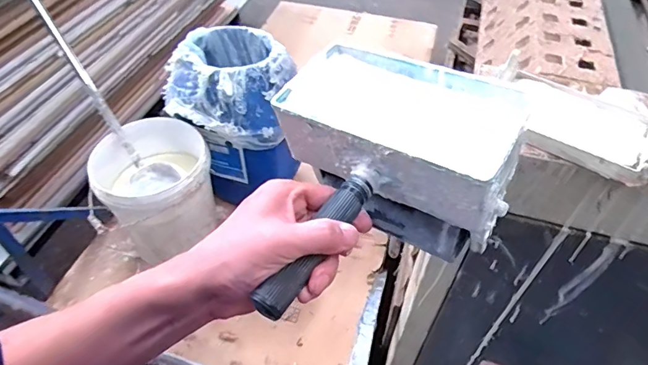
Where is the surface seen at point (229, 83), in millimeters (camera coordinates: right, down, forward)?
(-257, -271, 1195)

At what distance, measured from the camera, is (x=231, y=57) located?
135.3 cm

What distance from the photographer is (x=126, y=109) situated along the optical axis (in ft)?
6.483

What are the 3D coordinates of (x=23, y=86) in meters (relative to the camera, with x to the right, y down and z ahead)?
(-1.013, -0.322, 1.475)

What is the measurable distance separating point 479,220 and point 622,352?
0.585 metres

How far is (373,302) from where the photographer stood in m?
1.004

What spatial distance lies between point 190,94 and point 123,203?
0.344 metres

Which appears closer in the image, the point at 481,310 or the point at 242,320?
the point at 481,310

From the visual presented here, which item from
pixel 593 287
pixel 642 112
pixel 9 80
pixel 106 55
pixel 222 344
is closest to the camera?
pixel 642 112

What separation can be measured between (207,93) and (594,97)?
940mm

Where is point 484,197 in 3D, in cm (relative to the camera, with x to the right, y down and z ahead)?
(11.1, 1.0, 30.2)

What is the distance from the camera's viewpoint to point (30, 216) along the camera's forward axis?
1178 mm

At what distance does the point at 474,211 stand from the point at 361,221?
0.274 ft

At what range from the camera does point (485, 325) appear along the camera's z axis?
0.765 m

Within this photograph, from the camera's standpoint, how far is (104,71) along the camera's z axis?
1.725 m

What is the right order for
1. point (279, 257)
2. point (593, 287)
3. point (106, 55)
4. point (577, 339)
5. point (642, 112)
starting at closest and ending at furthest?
point (279, 257) → point (642, 112) → point (593, 287) → point (577, 339) → point (106, 55)

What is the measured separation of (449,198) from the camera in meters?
0.322

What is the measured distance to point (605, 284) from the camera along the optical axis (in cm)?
59.8

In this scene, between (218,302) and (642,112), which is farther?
(642,112)

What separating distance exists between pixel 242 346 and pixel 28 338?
979mm

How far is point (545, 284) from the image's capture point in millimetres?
637

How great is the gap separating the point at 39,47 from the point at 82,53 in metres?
0.144

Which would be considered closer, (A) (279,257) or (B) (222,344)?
(A) (279,257)
